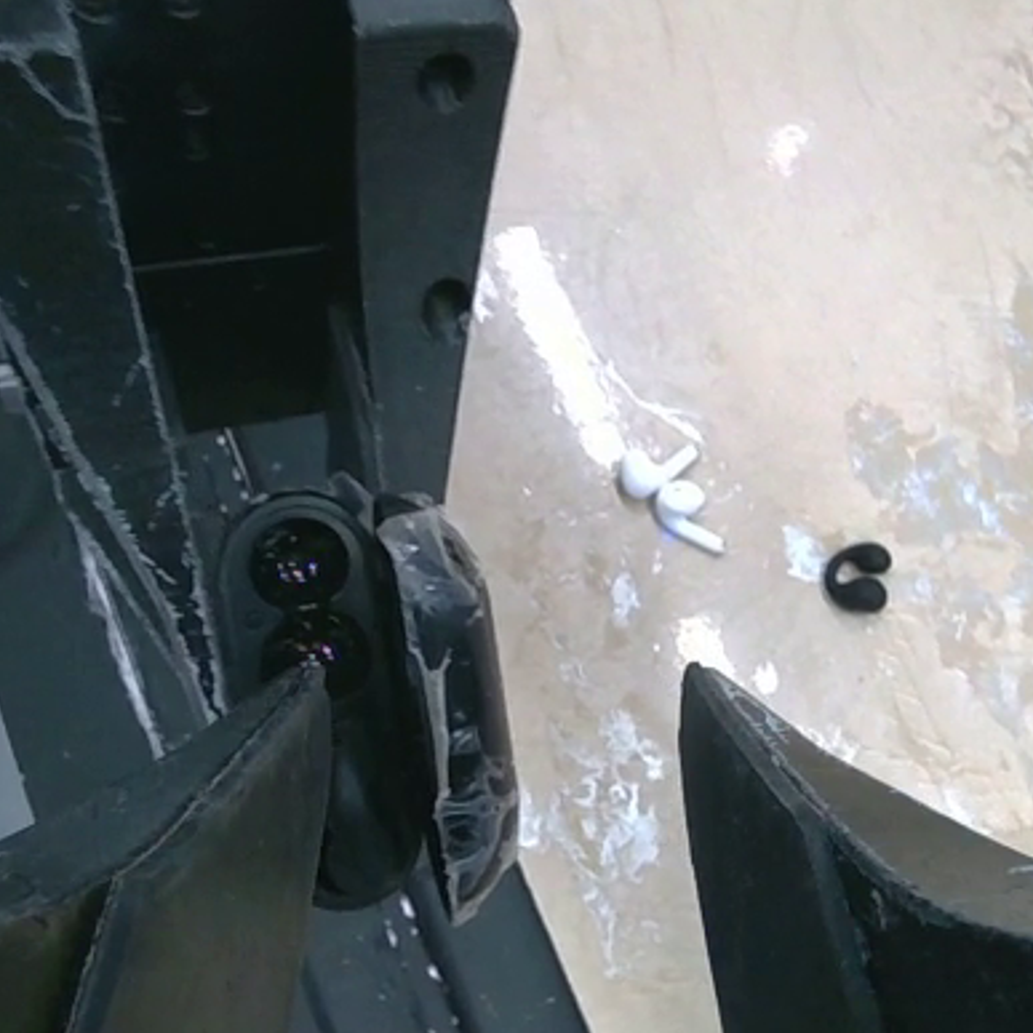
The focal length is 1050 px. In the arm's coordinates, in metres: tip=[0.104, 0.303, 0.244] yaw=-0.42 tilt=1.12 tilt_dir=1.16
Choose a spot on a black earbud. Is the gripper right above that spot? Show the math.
Black earbud: at (860, 593)
Going straight down, the gripper lands at: (502, 689)
Gap right in the image: about 0.123 m
Gap up in the image: about 0.059 m
Image right, in the arm's axes = (cos(yaw), sin(yaw)) = (cos(-0.42), sin(-0.42)) = (0.913, -0.408)
Image up, in the arm's axes = (-sin(yaw), cos(yaw)) = (0.408, 0.913)
Move = gap right * image right + gap up * image up = 0.123 * (0.913, -0.408) + 0.059 * (0.408, 0.913) = (0.136, 0.004) m
New position = tip + move = (0.104, 0.303) + (0.136, 0.004) = (0.240, 0.307) m
Distance to move = sqrt(0.136^2 + 0.004^2) = 0.136 m
Lined up (within 0.02 m)? 0.136 >= 0.02, so no
